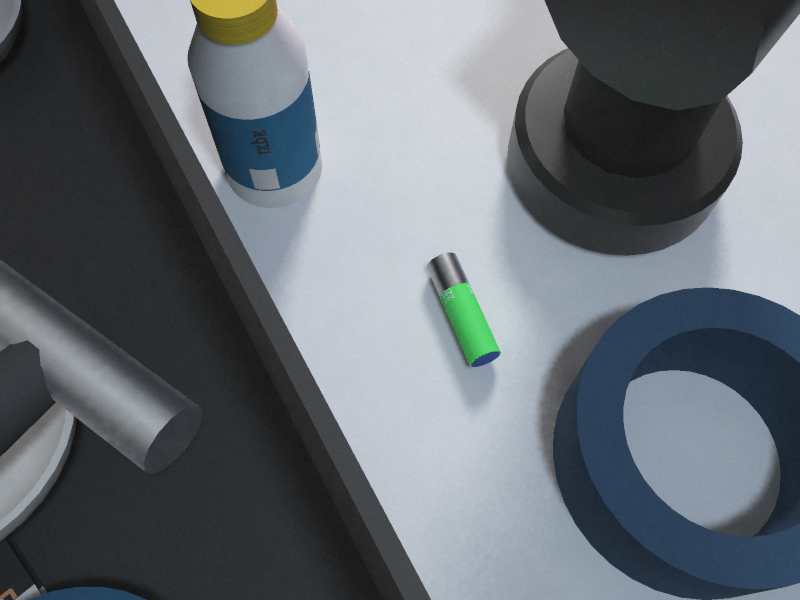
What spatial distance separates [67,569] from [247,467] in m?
0.077

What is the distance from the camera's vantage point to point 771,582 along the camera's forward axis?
0.876 feet

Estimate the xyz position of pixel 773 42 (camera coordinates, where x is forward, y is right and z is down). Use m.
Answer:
(0.247, 0.114, -0.078)

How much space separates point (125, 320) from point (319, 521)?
12.2cm

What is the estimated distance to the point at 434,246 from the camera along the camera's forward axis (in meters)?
0.372

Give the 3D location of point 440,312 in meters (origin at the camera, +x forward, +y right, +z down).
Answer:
(0.358, 0.018, 0.006)

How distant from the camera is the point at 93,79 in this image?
1.334 feet

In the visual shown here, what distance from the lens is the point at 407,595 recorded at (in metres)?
0.150

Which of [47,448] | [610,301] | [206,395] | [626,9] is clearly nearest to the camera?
[626,9]

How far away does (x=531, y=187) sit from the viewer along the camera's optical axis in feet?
1.181

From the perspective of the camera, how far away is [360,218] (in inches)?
14.88

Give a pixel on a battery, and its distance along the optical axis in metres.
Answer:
[463, 310], 0.343 metres

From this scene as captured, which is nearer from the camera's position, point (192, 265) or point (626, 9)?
point (626, 9)

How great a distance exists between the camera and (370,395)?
1.124 ft

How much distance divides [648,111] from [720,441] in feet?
0.454

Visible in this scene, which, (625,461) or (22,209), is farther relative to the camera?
(22,209)

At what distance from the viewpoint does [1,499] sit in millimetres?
305
